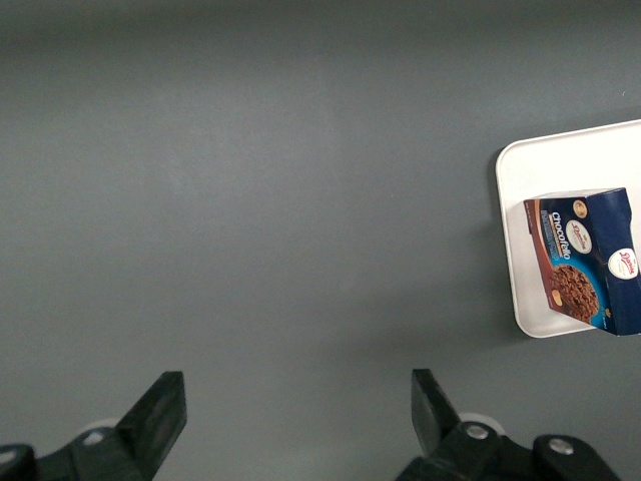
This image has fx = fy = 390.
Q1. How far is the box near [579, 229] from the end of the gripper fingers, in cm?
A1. approximately 32.8 cm

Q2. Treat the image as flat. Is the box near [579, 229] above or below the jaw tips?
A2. above

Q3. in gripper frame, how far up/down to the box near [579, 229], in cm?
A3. 3.3 cm up

